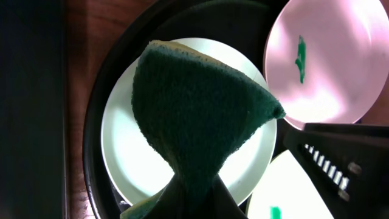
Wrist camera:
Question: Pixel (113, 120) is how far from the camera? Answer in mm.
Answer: 182 mm

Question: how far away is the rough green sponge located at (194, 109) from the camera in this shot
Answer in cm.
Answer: 7.6 cm

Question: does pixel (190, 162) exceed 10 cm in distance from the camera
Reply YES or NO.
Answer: NO

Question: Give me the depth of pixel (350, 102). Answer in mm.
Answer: 279 mm

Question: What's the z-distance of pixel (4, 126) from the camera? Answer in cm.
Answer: 15.8 cm

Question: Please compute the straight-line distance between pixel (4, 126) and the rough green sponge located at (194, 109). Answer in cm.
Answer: 17.6 cm

